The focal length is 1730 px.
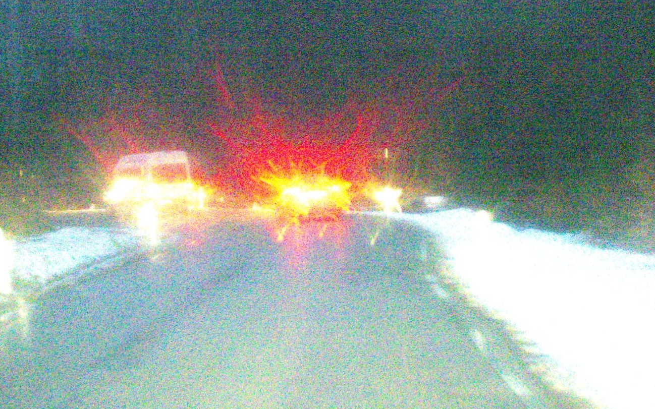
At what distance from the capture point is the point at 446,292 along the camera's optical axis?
892 inches

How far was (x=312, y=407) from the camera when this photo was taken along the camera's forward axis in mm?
11168

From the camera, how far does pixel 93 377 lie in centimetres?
1331

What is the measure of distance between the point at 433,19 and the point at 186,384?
53.8 metres

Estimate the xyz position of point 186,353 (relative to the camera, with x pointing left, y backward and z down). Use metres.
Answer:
(1.17, -14.40, 1.23)

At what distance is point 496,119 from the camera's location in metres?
65.6

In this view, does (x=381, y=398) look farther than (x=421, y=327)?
No

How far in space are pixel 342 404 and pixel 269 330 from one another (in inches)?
222

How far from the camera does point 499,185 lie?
64949 millimetres

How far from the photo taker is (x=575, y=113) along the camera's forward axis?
58725 millimetres

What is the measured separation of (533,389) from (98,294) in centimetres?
1223

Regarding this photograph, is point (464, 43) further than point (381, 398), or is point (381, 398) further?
point (464, 43)

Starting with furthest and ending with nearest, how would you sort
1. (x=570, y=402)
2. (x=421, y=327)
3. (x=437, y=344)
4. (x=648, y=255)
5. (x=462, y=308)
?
(x=648, y=255) → (x=462, y=308) → (x=421, y=327) → (x=437, y=344) → (x=570, y=402)

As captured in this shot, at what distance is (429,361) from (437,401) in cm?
239

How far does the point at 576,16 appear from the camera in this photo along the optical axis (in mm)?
33519

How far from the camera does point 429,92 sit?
67.7m

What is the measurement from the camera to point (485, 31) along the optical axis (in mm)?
65472

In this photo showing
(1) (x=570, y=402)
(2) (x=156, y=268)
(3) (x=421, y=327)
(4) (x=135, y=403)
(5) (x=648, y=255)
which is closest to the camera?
(4) (x=135, y=403)

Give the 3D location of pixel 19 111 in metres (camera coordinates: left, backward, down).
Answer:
(9.18, -51.49, -2.75)

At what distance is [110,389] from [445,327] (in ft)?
17.8

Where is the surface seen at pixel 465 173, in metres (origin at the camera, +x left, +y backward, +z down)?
(-4.95, -62.26, -1.11)

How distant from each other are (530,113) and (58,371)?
47.3 metres
